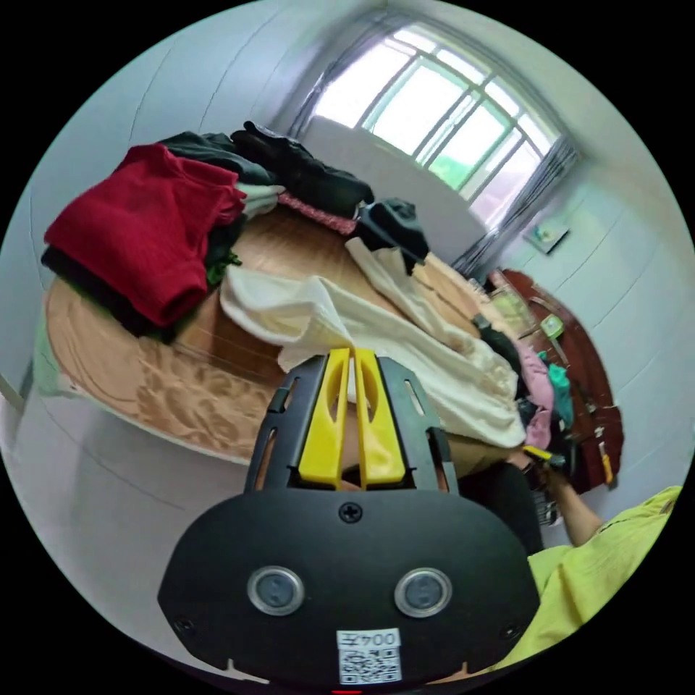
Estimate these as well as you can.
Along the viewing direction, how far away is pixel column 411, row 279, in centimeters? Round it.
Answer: 80 cm
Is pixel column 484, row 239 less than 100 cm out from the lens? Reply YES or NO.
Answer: NO
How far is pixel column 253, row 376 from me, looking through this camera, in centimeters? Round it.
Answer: 24 cm
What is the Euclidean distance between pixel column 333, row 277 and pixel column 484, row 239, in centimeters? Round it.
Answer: 244 cm
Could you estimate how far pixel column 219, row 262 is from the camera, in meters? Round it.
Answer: 0.27 m
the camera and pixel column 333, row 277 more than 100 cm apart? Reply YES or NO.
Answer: NO
